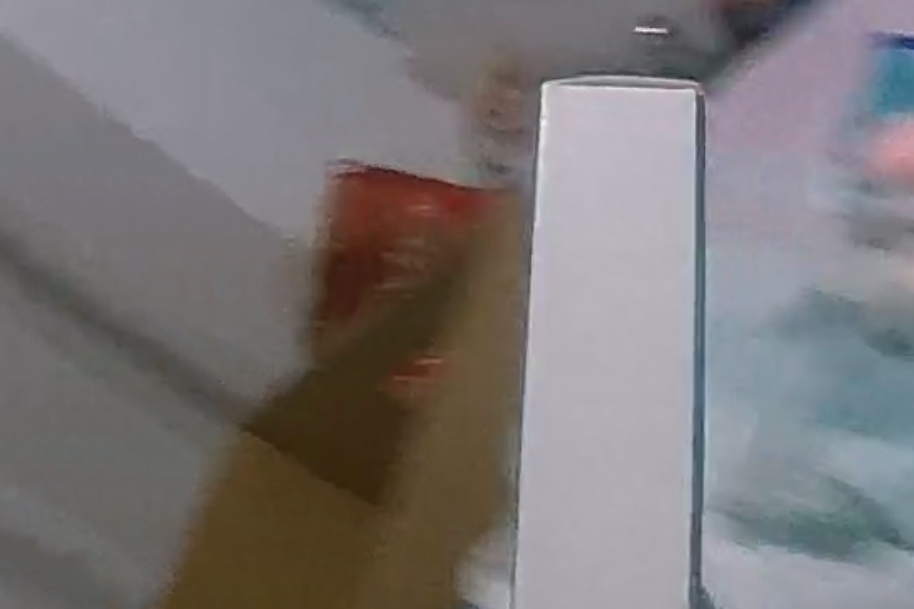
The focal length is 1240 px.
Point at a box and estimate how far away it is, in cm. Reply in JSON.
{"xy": [606, 507], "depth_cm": 11.9}
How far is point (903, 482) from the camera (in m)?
0.298
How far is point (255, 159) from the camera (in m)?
1.770
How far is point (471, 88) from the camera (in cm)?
215.6
